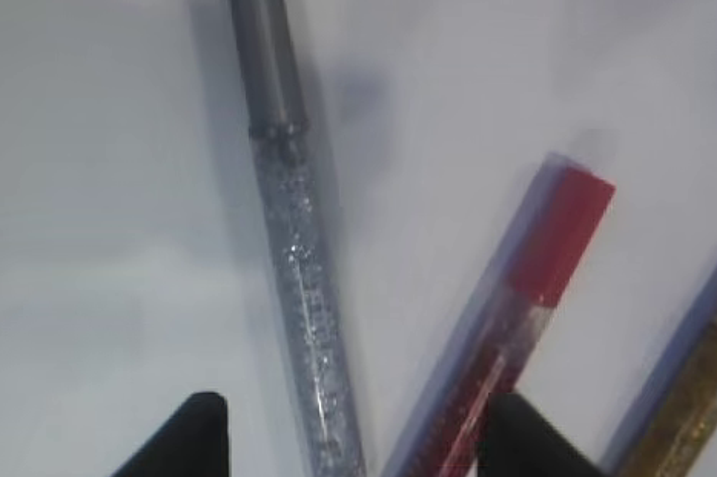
In camera coordinates, the silver glitter glue seen at (297, 247) has a depth of 17.7cm.
I need to move sideways to line up with the silver glitter glue seen at (297, 247), and the move is 1.3cm to the left.
